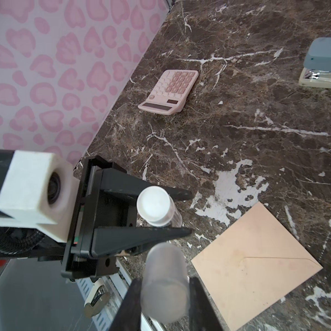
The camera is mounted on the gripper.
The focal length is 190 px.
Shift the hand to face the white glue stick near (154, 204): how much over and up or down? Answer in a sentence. Aligning the claw with the white glue stick near (154, 204) in the gripper's own frame takes 0.5 centimeters to the left and 0.7 centimeters up.
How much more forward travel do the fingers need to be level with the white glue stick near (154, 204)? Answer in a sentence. Projected onto the approach axis, the distance from the fingertips to the white glue stick near (154, 204) comes to 4.2 centimeters.
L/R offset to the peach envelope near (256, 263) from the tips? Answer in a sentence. The lateral shift required before the jaws line up with the peach envelope near (256, 263) is 14.8 centimeters to the right.
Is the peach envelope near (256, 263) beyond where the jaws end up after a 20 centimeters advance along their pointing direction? no
